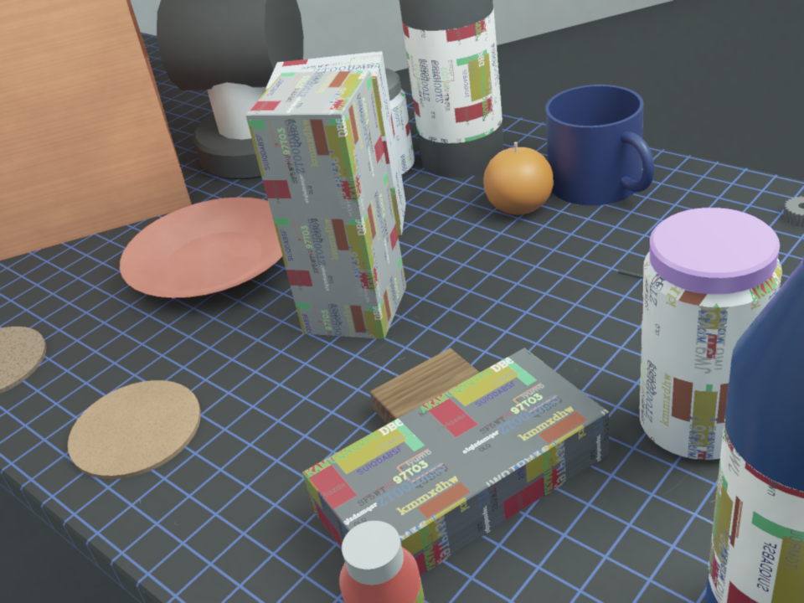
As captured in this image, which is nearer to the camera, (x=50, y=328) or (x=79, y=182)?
(x=50, y=328)

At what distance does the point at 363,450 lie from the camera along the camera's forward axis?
57.5 centimetres

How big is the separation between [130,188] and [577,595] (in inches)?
24.31

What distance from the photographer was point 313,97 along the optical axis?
635mm

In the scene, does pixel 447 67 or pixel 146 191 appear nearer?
pixel 447 67

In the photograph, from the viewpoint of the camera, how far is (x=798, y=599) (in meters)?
0.411

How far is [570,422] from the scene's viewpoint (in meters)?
0.570

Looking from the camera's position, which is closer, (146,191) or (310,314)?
(310,314)

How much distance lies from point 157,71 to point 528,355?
86.3 cm

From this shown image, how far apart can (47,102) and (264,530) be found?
1.600ft

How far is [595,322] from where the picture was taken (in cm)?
70.7

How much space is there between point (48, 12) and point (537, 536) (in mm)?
618

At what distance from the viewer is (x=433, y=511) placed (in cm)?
52.8

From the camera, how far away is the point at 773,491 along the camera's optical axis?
0.380 meters

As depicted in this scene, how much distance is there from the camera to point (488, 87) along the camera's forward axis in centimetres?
87.3

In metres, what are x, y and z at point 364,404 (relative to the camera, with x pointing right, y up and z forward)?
(-0.028, -0.076, 0.669)

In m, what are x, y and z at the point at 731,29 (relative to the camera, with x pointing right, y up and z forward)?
(1.150, 0.948, 3.139)
